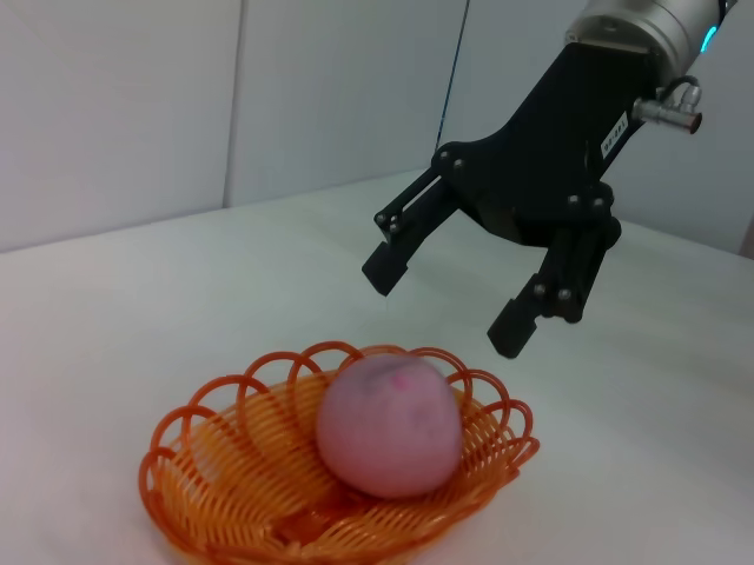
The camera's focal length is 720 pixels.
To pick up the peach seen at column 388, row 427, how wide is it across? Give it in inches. It's about 2.4 in across.
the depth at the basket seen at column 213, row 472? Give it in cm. It's 28.3 cm away.
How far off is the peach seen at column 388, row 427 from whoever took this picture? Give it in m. Maybe 0.287 m.
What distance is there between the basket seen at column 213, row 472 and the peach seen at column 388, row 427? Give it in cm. It's about 7.1 cm.
